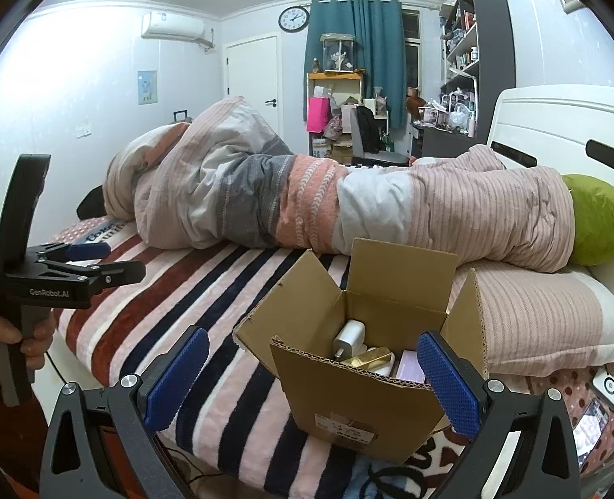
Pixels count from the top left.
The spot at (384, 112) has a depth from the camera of 8 feet.
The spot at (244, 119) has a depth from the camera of 2 feet.
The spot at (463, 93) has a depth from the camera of 5 feet.
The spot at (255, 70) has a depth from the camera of 9 feet.
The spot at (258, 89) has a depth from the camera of 9 feet.
